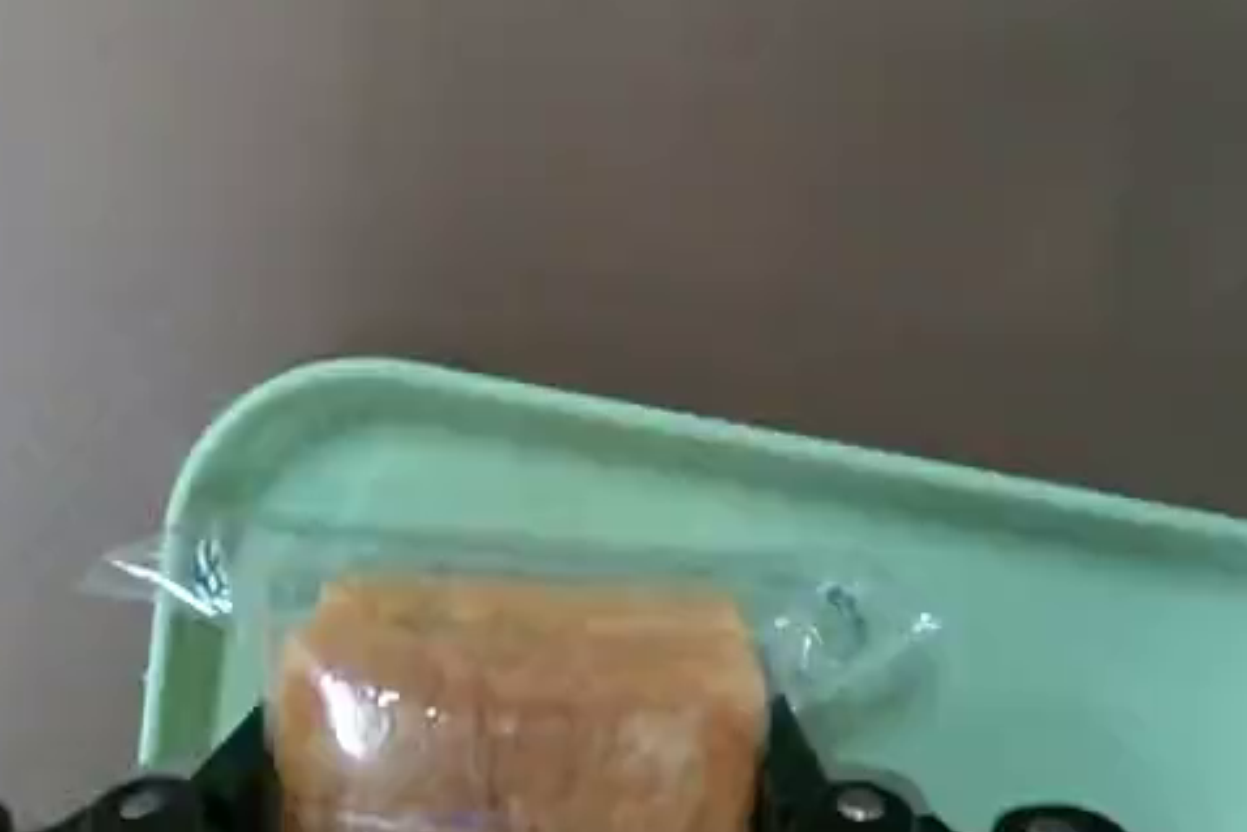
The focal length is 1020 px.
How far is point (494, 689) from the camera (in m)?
0.12
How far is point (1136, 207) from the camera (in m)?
0.16
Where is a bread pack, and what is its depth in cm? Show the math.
Pixel: (517, 755)
Edges: (280, 777), (757, 777)
Size in pixels = 757 - 280 = 477 px
Real size ≈ 5.6 cm
Distance from the camera = focal length · real size / size in pixels = 1020 · 5.6 / 477 = 12.0 cm
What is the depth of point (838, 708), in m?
0.17
